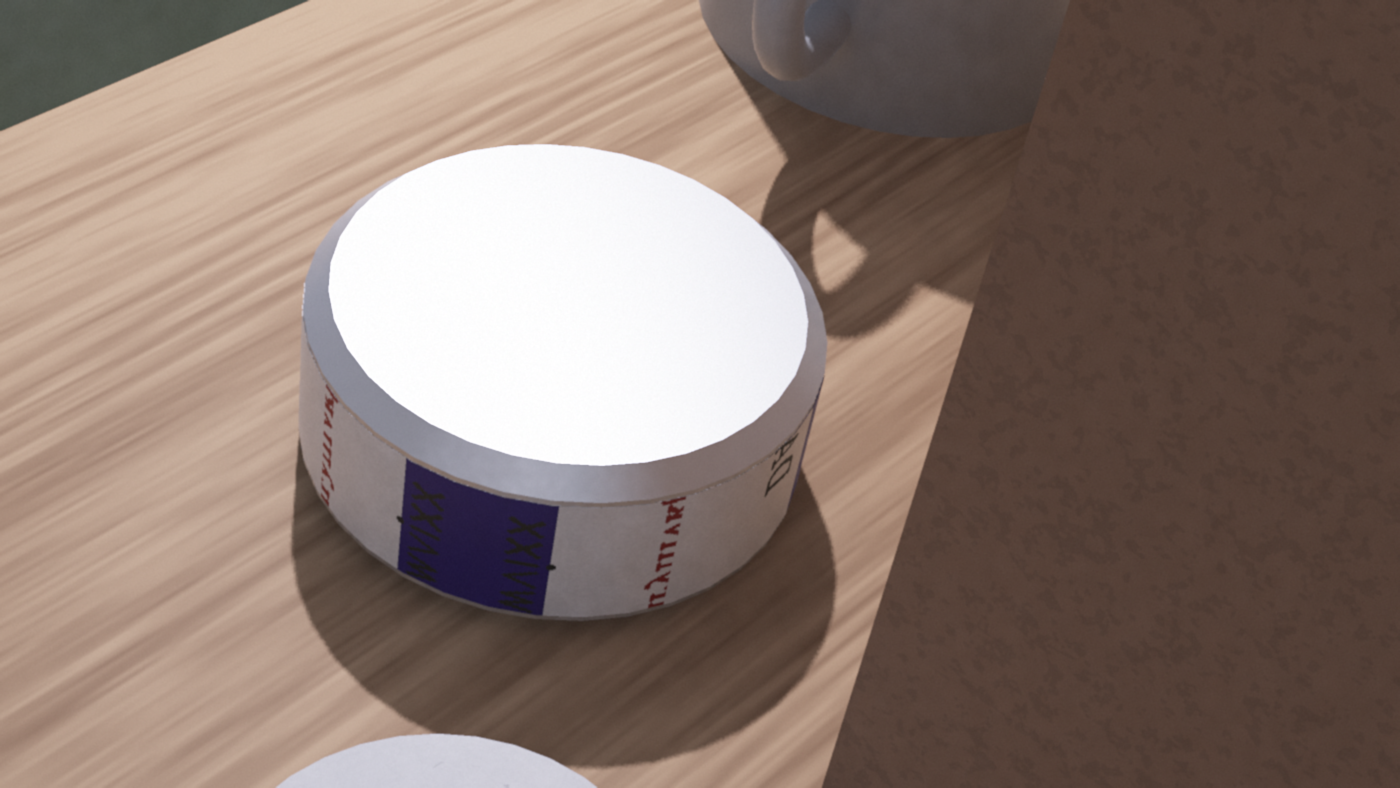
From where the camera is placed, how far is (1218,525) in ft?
0.761

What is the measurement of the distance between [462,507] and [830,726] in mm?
67

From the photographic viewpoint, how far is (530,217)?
361 millimetres

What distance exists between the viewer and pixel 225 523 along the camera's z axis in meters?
0.349

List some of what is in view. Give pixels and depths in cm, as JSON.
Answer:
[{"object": "can", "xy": [556, 381], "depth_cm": 33.3}]

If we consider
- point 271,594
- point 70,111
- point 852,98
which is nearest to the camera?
point 271,594

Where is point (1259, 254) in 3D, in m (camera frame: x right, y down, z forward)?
(0.055, -0.014, 0.212)

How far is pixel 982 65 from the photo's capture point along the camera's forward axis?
44.4cm

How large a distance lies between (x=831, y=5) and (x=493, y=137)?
73 millimetres

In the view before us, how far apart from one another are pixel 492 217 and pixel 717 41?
124 mm

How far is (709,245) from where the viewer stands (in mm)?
363

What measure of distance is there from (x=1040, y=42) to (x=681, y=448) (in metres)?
0.162

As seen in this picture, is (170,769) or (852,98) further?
(852,98)

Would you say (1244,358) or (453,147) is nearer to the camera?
(1244,358)

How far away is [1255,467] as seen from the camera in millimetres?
225

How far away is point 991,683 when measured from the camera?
0.876ft

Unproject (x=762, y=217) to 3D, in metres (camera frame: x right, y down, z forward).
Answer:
(0.012, -0.035, 0.427)

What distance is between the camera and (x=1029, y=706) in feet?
0.868
